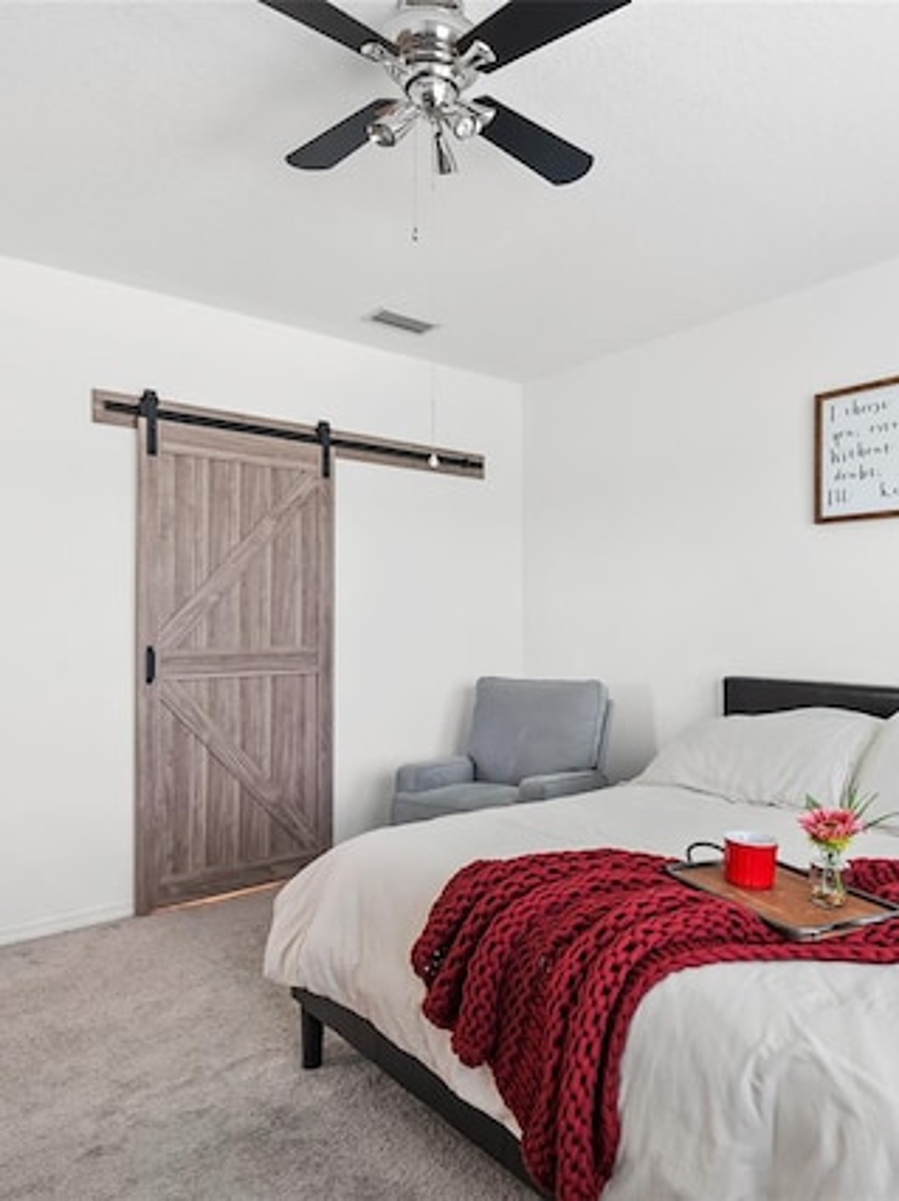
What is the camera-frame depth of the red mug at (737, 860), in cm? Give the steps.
Edges: (685, 851), (778, 866)
True size across the view ≈ 20.5 cm
Size in the image = √((778 − 685)² + (866 − 851)²) = 94 px
Focal length ≈ 880 px
Depth = focal length × true size ÷ size in the image = 880 × 20.5 ÷ 94 = 191.9 cm
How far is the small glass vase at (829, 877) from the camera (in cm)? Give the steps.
Edges: (829, 849), (829, 908)
True size across the view ≈ 12.4 cm
Size in the image = 908 − 849 = 59 px
Depth = focal length × true size ÷ size in the image = 880 × 12.4 ÷ 59 = 184.9 cm
